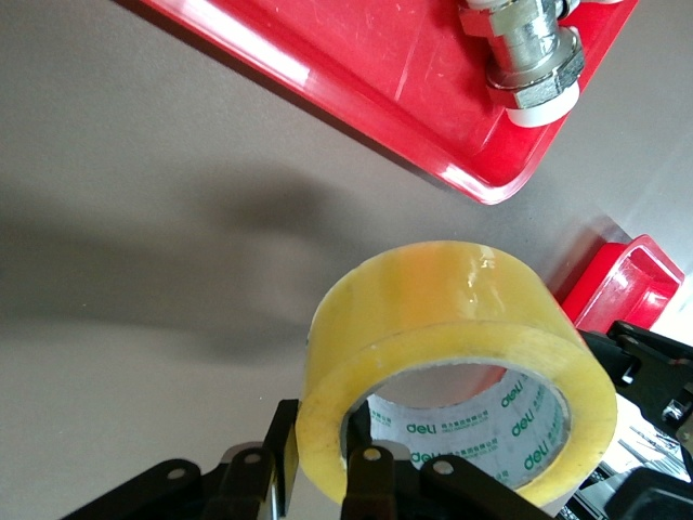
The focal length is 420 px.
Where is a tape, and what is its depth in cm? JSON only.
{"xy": [527, 406], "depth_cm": 17.7}
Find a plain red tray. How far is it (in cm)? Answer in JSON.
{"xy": [393, 67], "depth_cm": 21.5}
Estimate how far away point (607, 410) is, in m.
0.14
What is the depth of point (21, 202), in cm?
16.1
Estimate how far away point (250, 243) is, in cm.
22.3
